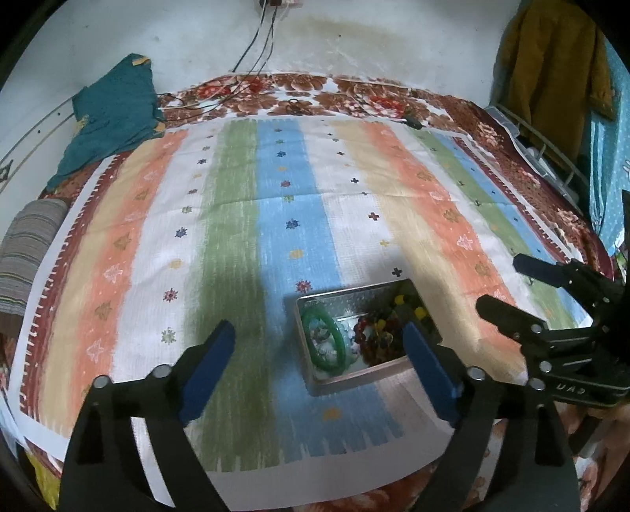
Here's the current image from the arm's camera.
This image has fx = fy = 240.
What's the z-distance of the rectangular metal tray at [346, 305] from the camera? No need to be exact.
11 in
